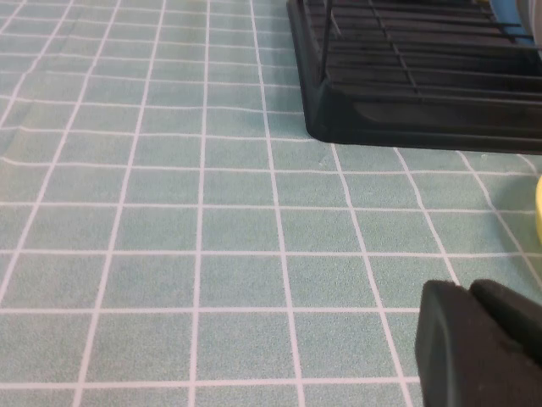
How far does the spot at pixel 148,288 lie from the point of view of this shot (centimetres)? 28.8
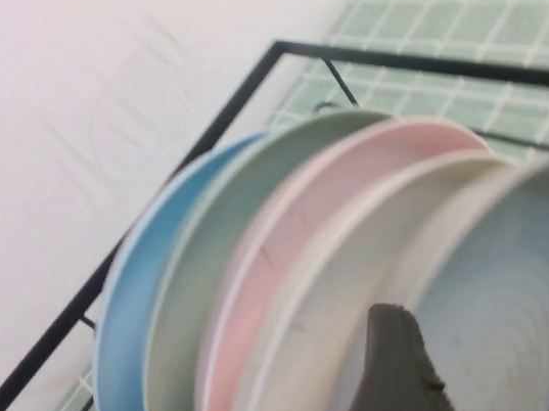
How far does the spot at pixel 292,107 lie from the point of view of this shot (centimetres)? 63.0
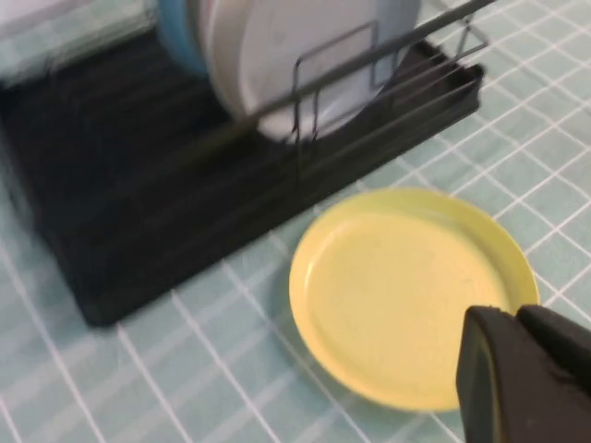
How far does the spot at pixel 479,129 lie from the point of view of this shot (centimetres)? 53.1
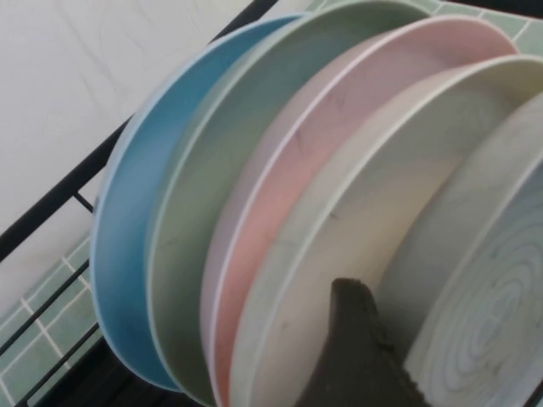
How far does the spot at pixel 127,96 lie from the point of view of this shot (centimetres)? 47.9
